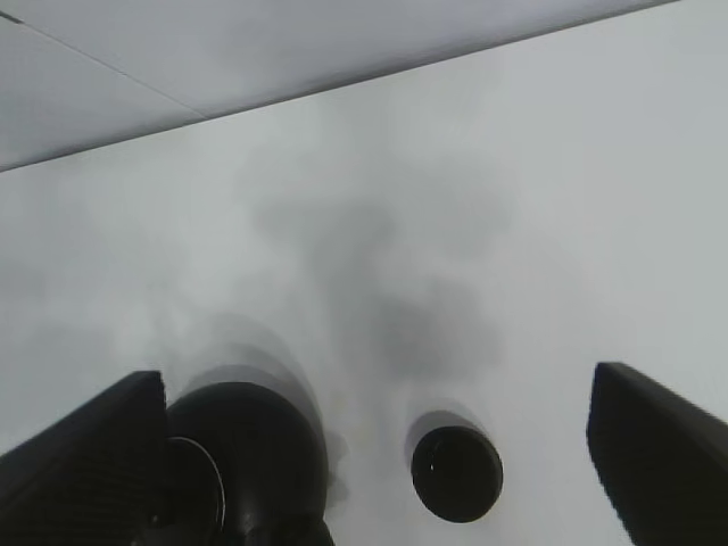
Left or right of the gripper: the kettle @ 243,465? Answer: Hmm, left.
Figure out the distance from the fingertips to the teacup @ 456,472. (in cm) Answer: It measures 23.8cm.
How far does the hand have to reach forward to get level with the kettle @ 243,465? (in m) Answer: Around 0.155m to go.
